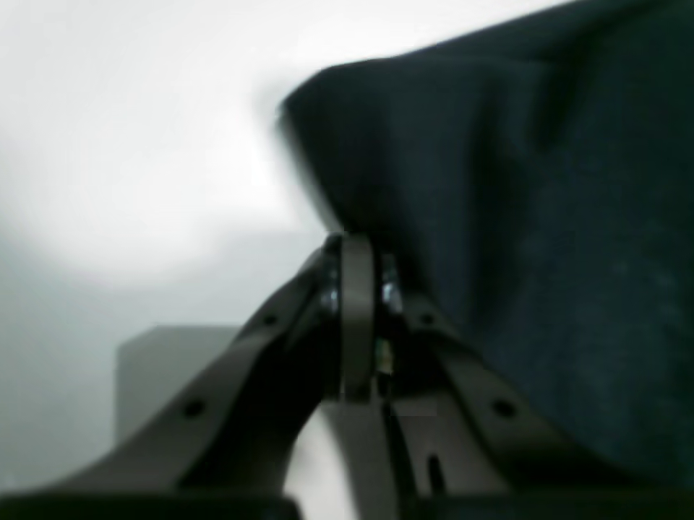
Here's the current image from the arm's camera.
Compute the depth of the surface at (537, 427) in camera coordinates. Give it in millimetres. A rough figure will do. 58
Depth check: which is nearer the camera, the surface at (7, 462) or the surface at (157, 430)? surface at (157, 430)
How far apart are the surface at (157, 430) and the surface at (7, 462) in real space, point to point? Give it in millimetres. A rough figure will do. 115
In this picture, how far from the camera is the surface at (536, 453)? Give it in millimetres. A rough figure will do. 54
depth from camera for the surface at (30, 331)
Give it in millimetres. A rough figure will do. 128
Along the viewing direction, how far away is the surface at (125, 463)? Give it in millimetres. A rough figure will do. 53
